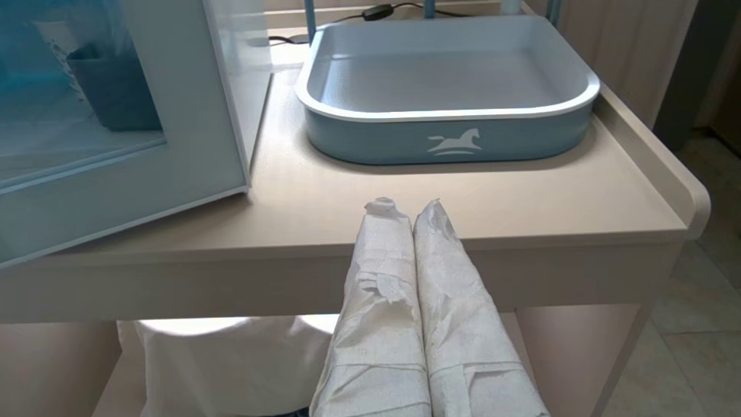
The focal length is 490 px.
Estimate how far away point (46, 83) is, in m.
0.630
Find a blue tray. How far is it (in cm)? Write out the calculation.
Position in the image: (449, 135)
Opposite edges: (296, 98), (599, 83)
Apparent size = sqrt((599 - 296)^2 + (98 - 83)^2) = 303 px
True size: about 34.0 cm
Distance from the camera = focal length * true size / apparent size = 490 * 34.0 / 303 = 55.0 cm
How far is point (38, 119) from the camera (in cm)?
55.3
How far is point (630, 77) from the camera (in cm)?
105.1
